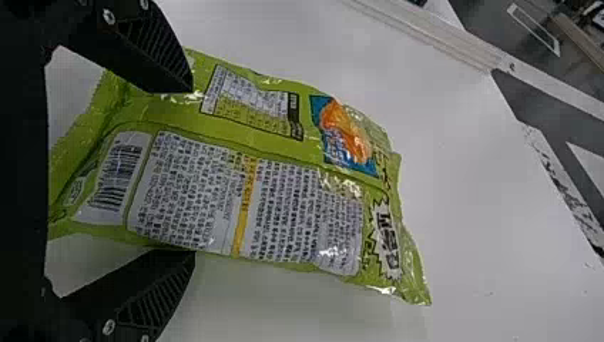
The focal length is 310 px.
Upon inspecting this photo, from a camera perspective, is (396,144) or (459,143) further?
(459,143)

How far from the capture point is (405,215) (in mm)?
278

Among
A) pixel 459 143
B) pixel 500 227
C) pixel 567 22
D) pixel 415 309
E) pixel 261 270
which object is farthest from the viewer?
pixel 567 22

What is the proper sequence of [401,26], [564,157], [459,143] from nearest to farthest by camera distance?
[459,143], [401,26], [564,157]

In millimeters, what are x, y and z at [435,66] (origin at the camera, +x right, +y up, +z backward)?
(212, 171, -508)

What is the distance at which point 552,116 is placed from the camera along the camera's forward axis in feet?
9.89

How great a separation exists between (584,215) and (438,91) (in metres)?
2.41

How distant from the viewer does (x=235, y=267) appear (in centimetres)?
19.2

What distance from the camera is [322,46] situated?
395 millimetres

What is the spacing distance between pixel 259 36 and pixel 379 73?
166 millimetres

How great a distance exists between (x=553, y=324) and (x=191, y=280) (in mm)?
315

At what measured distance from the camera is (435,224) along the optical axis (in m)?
0.29

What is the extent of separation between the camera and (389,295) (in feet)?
0.74

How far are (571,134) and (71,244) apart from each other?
12.744ft

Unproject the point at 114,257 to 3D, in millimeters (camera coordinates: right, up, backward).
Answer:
(-107, -49, -171)

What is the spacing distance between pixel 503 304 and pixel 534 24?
23.006 feet

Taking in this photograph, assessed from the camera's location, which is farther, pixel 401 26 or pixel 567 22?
pixel 567 22

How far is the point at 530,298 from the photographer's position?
28.4 centimetres

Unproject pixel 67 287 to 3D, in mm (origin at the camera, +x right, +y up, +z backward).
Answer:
(-121, -59, -155)

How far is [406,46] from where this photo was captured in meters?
0.51

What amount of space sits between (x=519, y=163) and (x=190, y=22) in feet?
1.49

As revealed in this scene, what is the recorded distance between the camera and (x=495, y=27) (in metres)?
4.24
